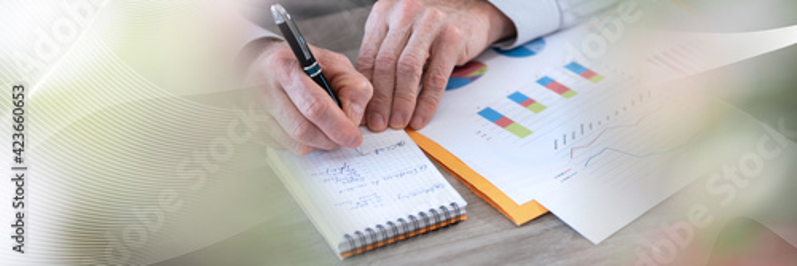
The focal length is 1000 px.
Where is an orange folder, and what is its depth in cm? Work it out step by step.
Pixel: (478, 182)
Edge pixels: (407, 133), (533, 219)
Apparent size = √((533 − 407)² + (219 − 133)²) = 153 px
True size ≈ 14.0 cm
Depth = focal length × true size ÷ apparent size = 1000 × 14.0 ÷ 153 = 91.5 cm
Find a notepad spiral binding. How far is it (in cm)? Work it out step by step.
Pixel: (402, 230)
Edge pixels: (340, 249), (464, 211)
Apparent size = √((464 − 340)² + (249 − 211)²) = 130 px
True size ≈ 11.2 cm
Depth = focal length × true size ÷ apparent size = 1000 × 11.2 ÷ 130 = 86.2 cm
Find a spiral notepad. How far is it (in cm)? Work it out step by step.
Pixel: (370, 191)
Edge pixels: (282, 182), (466, 204)
Apparent size = √((466 − 282)² + (204 − 182)²) = 185 px
True size ≈ 16.7 cm
Depth = focal length × true size ÷ apparent size = 1000 × 16.7 ÷ 185 = 90.3 cm
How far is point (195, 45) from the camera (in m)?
1.011
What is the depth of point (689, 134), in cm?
97.5
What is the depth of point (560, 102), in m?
1.039
